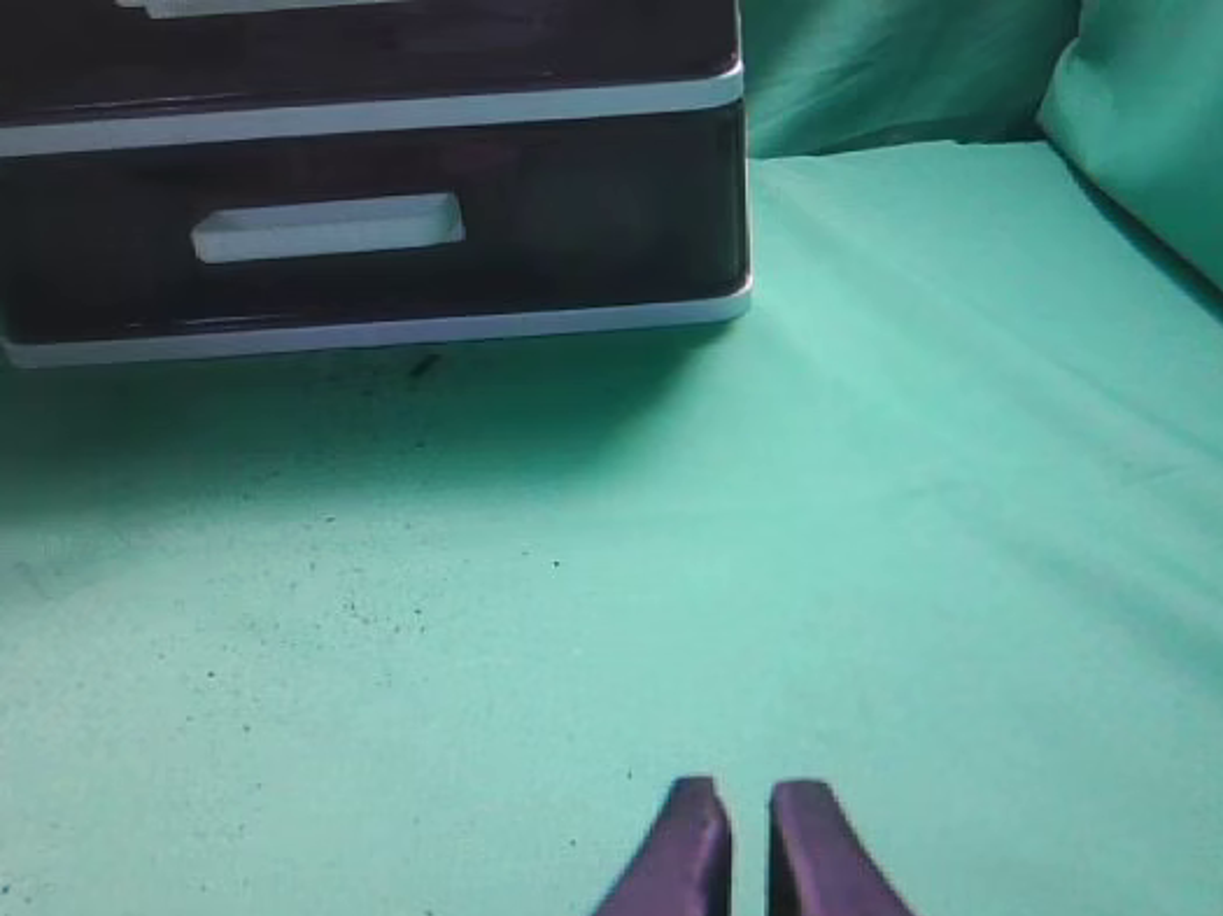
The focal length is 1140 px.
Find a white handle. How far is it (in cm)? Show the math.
Location: (415, 220)
Edge pixels: (192, 238), (459, 218)
Apparent size = √((459 − 192)² + (238 − 218)²) = 268 px
Physical size ≈ 8.8 cm
Depth = focal length × physical size ÷ apparent size = 1140 × 8.8 ÷ 268 = 37.4 cm
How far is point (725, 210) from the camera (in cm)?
42.6
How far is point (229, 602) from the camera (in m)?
0.348
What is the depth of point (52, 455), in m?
0.419
